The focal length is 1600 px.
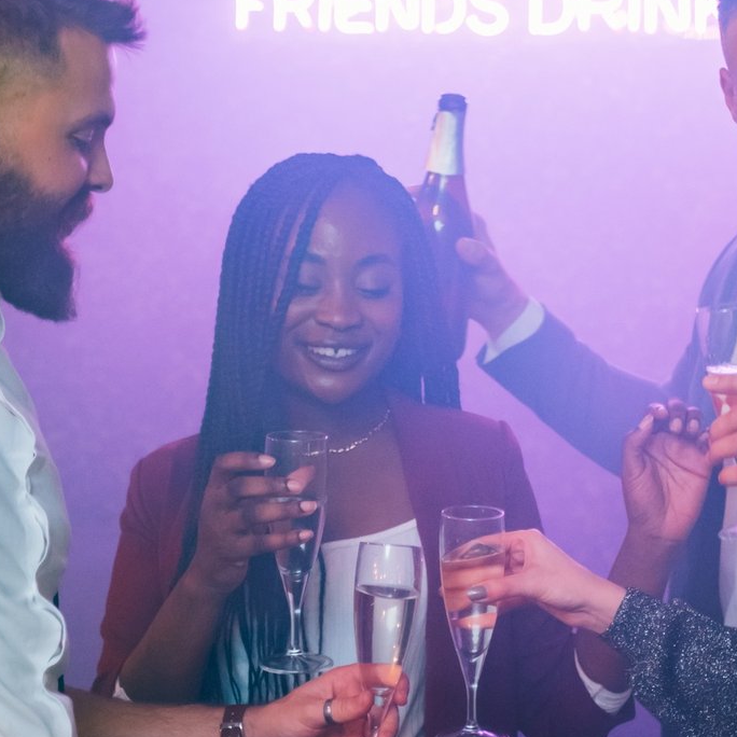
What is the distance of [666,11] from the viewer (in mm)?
3742

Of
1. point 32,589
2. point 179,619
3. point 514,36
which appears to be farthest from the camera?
point 514,36

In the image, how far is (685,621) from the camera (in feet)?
5.21

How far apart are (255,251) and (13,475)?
2.22 feet

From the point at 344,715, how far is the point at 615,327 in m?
2.33

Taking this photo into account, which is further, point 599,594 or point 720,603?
point 720,603

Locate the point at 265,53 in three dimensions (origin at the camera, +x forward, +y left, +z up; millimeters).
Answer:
(4014, 260, 794)

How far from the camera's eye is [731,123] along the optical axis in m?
3.76

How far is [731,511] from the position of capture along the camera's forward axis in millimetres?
2179

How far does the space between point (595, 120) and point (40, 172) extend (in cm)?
244

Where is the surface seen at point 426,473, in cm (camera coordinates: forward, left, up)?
(203, -7, -13)

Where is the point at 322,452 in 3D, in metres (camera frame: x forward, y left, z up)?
(1.74, 0.05, -0.09)

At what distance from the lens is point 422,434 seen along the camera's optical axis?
2.07 metres

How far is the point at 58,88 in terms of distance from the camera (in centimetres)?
161

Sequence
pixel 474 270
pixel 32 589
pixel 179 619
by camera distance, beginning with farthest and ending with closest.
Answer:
pixel 474 270 → pixel 179 619 → pixel 32 589

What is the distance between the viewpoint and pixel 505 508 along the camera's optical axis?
6.87ft

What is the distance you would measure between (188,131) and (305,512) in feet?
8.14

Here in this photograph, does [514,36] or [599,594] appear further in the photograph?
[514,36]

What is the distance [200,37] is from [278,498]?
2.52m

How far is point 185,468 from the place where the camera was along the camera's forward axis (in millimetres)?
2103

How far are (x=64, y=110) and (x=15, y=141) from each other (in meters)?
0.06

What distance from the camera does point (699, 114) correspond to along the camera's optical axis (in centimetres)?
377
